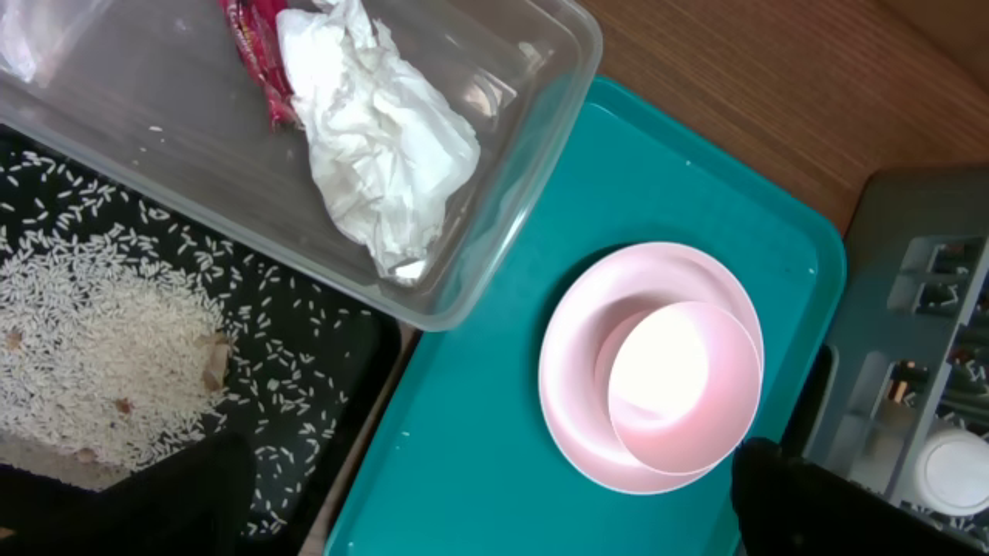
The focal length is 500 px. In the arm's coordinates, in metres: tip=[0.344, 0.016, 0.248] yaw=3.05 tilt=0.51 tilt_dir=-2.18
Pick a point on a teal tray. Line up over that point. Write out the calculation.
Teal tray: at (469, 487)
Where the gripper would land: (394, 321)
Offset right in the picture ≈ 0.053 m
Offset up in the picture ≈ -0.121 m
Picture right, in the arm's axes = (cos(yaw), sin(yaw)) = (cos(3.05), sin(3.05)) = (-0.996, 0.091)
Picture up, in the arm's axes = (-sin(yaw), cos(yaw)) = (-0.091, -0.996)
Move = offset right * picture right + offset up * picture up = 0.053 * (-0.996, 0.091) + (-0.121) * (-0.091, -0.996) = (-0.042, 0.125) m
Target = tip + move = (0.344, 0.016) + (-0.042, 0.125) = (0.302, 0.141) m
Distance to move = sqrt((-0.042)^2 + 0.125^2) = 0.132 m
Lined up already (within 0.02 m)? 0.132 >= 0.02, so no
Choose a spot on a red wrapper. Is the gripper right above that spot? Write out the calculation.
Red wrapper: at (269, 74)
Where the gripper would land: (394, 321)
Offset right in the picture ≈ -0.072 m
Offset up in the picture ≈ 0.143 m
Picture right, in the arm's axes = (cos(yaw), sin(yaw)) = (cos(3.05), sin(3.05)) = (-0.996, 0.091)
Picture up, in the arm's axes = (-sin(yaw), cos(yaw)) = (-0.091, -0.996)
Move = offset right * picture right + offset up * picture up = -0.072 * (-0.996, 0.091) + 0.143 * (-0.091, -0.996) = (0.059, -0.149) m
Target = tip + move = (0.344, 0.016) + (0.059, -0.149) = (0.403, -0.133) m
Distance to move = sqrt(0.059^2 + (-0.149)^2) = 0.160 m
Lined up (within 0.02 m)? 0.160 >= 0.02, so no
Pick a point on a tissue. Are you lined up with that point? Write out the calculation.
Tissue: at (393, 144)
Where the gripper would land: (394, 321)
Offset right in the picture ≈ -0.004 m
Offset up in the picture ≈ 0.110 m
Picture right, in the arm's axes = (cos(yaw), sin(yaw)) = (cos(3.05), sin(3.05)) = (-0.996, 0.091)
Picture up, in the arm's axes = (-sin(yaw), cos(yaw)) = (-0.091, -0.996)
Move = offset right * picture right + offset up * picture up = -0.004 * (-0.996, 0.091) + 0.110 * (-0.091, -0.996) = (-0.006, -0.110) m
Target = tip + move = (0.344, 0.016) + (-0.006, -0.110) = (0.338, -0.094) m
Distance to move = sqrt((-0.006)^2 + (-0.110)^2) = 0.110 m
Lined up (within 0.02 m)? 0.110 >= 0.02, so no
